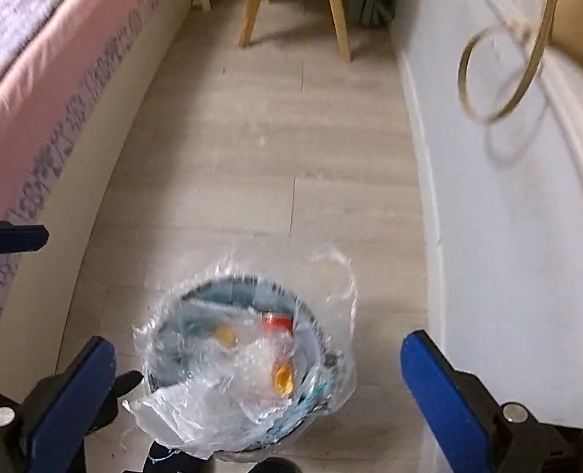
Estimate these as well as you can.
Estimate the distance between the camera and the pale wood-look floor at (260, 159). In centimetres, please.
about 94.7 centimeters
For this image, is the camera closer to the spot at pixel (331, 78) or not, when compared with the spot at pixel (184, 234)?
no
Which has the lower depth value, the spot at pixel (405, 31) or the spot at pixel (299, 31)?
the spot at pixel (405, 31)
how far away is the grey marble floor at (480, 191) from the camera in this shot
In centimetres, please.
I'd need a view that shows the grey marble floor, and this one doesn't.
